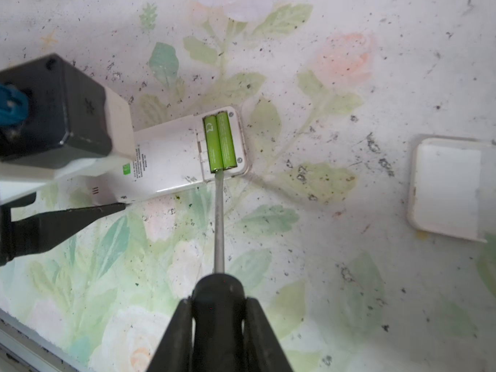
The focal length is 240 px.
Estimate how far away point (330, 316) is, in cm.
15.9
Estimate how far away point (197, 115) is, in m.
0.201
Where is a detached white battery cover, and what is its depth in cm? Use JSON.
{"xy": [445, 180], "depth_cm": 15.5}
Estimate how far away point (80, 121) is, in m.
0.084
